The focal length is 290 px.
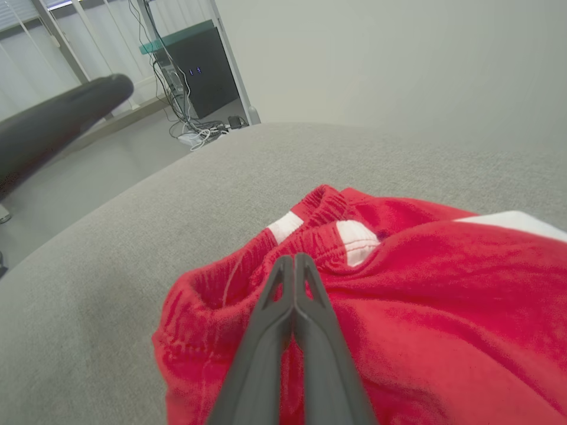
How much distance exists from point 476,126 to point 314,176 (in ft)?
1.483

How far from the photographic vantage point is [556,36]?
417mm

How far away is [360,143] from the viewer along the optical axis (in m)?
0.343

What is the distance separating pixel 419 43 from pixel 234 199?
0.505 meters

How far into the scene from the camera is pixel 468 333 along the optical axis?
0.092m

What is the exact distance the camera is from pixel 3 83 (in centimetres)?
188.4

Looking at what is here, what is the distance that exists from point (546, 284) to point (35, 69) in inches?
107.64

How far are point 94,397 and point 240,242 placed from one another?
14.1 cm

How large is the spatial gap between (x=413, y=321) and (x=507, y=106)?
583 millimetres

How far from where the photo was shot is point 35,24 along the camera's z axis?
188.7 cm

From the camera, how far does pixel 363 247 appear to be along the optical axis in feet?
0.434

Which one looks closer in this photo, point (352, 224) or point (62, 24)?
point (352, 224)

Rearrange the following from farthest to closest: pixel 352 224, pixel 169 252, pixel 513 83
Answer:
pixel 513 83 > pixel 169 252 > pixel 352 224

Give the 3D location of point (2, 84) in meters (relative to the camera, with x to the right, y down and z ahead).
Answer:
(-1.818, -0.833, 1.883)

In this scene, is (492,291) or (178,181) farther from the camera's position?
(178,181)

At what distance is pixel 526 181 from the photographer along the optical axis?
0.207 meters

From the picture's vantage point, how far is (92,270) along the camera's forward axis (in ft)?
0.944

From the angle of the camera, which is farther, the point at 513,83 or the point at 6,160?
the point at 513,83

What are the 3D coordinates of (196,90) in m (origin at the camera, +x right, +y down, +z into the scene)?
(-0.507, -0.713, 1.751)

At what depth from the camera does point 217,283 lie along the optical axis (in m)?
0.126

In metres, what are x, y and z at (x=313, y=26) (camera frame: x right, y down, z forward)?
(0.070, -0.439, 0.712)

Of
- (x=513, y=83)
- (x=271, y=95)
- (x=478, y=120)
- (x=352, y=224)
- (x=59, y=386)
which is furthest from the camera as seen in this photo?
(x=271, y=95)

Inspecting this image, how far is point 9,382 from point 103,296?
8.6 centimetres
